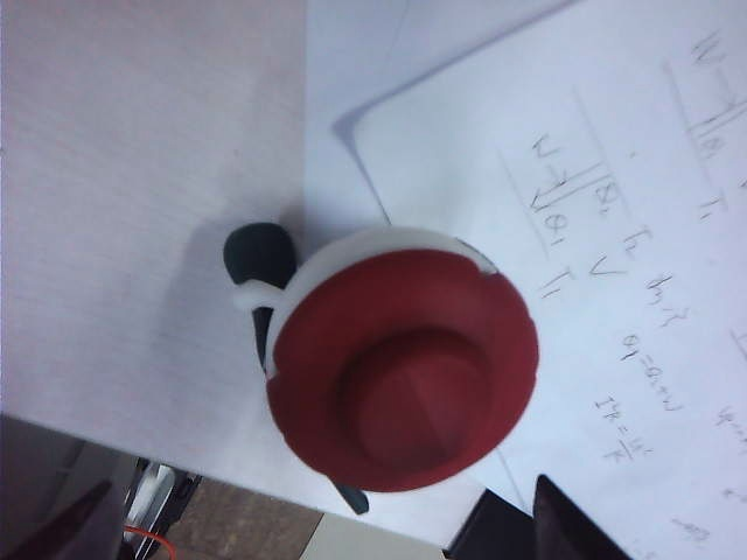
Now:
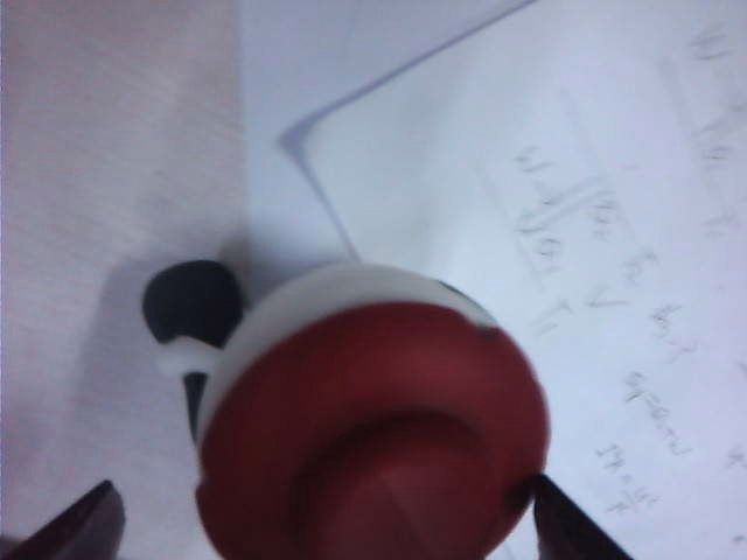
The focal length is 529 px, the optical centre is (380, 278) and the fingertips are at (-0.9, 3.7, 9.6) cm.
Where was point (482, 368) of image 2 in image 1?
[487, 301]
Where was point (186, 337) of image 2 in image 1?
[255, 280]
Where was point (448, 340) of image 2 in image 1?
[462, 277]
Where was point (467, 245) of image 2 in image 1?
[484, 216]
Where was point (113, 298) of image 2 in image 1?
[194, 251]
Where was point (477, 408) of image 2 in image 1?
[482, 331]
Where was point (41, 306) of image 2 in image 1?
[138, 256]
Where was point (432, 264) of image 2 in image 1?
[454, 231]
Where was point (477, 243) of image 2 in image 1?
[494, 215]
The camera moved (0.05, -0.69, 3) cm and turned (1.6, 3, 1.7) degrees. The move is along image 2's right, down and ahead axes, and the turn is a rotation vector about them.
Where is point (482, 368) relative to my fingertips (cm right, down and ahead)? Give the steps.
Same point in image 1: (487, 301)
Lens distortion: small
Corrected for the turn = (487, 301) rotated by (-1.6, -3, -1.7) degrees = (459, 313)
Parallax in y = 313 - 368 = -55 px
Pixels from centre = 313 - 278 = 35 px
Depth = (focal length * move down - pixels from centre * move ahead) / parallax = (529 * (-0.69) - 35 * 3) / (-55) = (-365.01 - 105) / (-55) = -470.01 / (-55) = 8.5 cm
Right of the camera = (x - centre x) * depth / focal length = (482 - 380) * 8.5 / 529 = 1.6 cm
Down from the camera = (y - centre y) * depth / focal length = (368 - 278) * 8.5 / 529 = 1.4 cm
Offset = (right, down, depth) - fingertips = (1.6, 1.4, 8.5) - (-0.9, 3.7, 9.6) = (2.5, -2.3, -1.1) cm
Would closing now pinch that exact spot? no
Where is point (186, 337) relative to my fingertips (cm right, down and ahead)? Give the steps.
Same point in image 1: (255, 280)
Lens distortion: small
Corrected for the turn = (255, 280) rotated by (-1.6, -3, -1.7) degrees = (226, 299)
Parallax in x = 226 - 186 = 40 px
Pixels from centre = 226 - 380 = -154 px
Depth = (focal length * move right - pixels from centre * move ahead) / parallax = (529 * 0.05 - (-154) * 3) / 40 = (26.45 - (-462)) / 40 = 488.45 / 40 = 12.2 cm
Right of the camera = (x - centre x) * depth / focal length = (186 - 380) * 12.2 / 529 = -4.5 cm
Down from the camera = (y - centre y) * depth / focal length = (337 - 278) * 12.2 / 529 = 1.4 cm
Offset = (right, down, depth) - fingertips = (-4.5, 1.4, 12.2) - (-0.9, 3.7, 9.6) = (-3.6, -2.3, 2.6) cm
Would closing now pinch that exact spot? no
